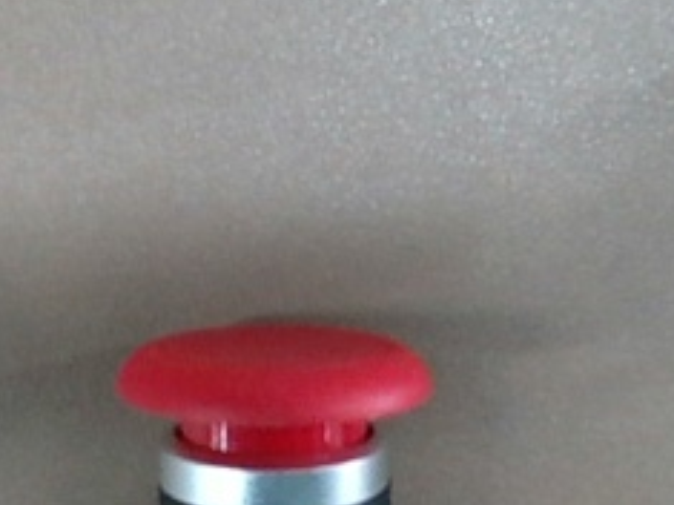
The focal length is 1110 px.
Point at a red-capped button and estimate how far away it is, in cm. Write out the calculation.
Location: (265, 397)
Edge pixels: (121, 395), (428, 395)
Size in the image = 428 − 121 = 307 px
Physical size ≈ 3.6 cm
Distance from the camera = focal length × physical size / size in the image = 1110 × 3.6 / 307 = 13.0 cm
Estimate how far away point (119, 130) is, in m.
0.148
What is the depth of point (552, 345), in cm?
15.5
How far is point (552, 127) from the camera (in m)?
0.151
